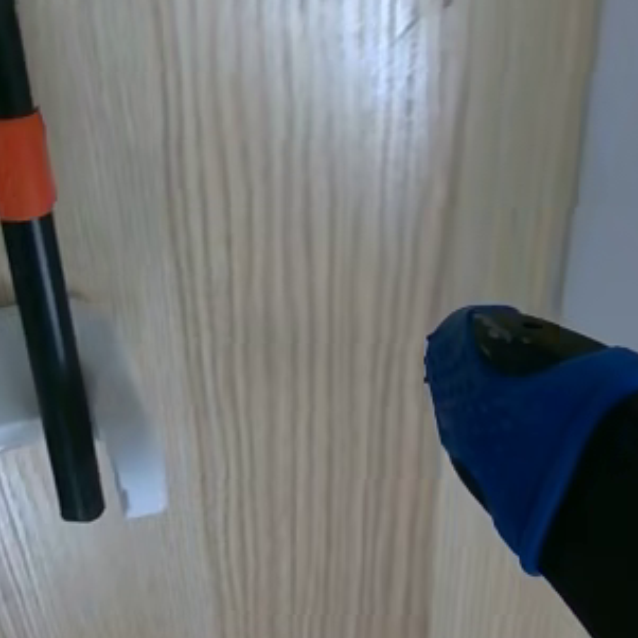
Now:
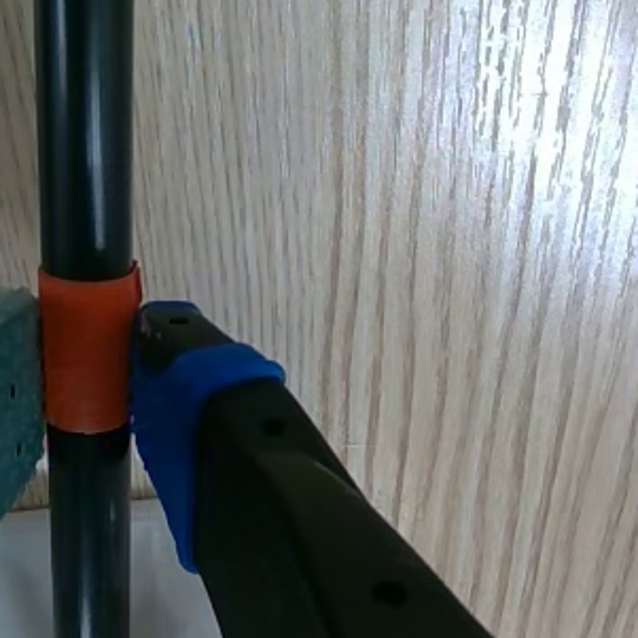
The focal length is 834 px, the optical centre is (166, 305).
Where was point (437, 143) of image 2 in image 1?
[223, 23]
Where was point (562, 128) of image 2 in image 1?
[303, 10]
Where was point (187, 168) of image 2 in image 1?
[60, 51]
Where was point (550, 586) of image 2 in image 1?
[343, 341]
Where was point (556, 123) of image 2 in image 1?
[298, 7]
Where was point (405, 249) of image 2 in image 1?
[211, 99]
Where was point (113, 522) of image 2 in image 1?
[34, 279]
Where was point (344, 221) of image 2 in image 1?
[168, 82]
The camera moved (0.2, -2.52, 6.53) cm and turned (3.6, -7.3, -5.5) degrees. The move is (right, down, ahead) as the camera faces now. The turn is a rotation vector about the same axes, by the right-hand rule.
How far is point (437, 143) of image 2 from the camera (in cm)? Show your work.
Same point in image 1: (223, 23)
Lens distortion: small
Corrected for the turn = (223, 23) rotated by (-3.6, 7.3, 5.5) degrees = (354, 87)
Shift in x = 354 - 437 = -83 px
Pixels from centre = 354 - 166 = 188 px
Depth = (focal length * move right - pixels from centre * move ahead) / shift = (834 * 0.2 - 188 * 6.53) / (-83) = (166.8 - 1227.64) / (-83) = -1060.84 / (-83) = 12.8 cm
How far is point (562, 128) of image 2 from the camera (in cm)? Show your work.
Same point in image 1: (303, 10)
Lens distortion: small
Corrected for the turn = (303, 10) rotated by (-3.6, 7.3, 5.5) degrees = (437, 79)
Shift in x = 437 - 562 = -125 px
Pixels from centre = 437 - 166 = 271 px
Depth = (focal length * move right - pixels from centre * move ahead) / shift = (834 * 0.2 - 271 * 6.53) / (-125) = (166.8 - 1769.63) / (-125) = -1602.83 / (-125) = 12.8 cm
